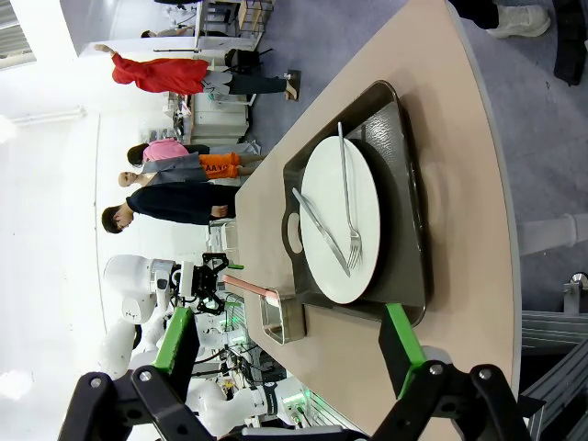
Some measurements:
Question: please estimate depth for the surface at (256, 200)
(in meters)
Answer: The depth is 1.040 m.

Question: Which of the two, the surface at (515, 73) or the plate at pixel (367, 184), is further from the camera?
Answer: The surface at (515, 73) lies farther out.

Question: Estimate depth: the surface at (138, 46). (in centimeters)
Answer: 331.1 cm, roughly.

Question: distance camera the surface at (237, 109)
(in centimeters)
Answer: 451.0 cm or so.

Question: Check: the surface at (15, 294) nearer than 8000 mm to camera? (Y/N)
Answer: Y.

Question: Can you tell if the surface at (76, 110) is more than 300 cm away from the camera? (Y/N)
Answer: Y.

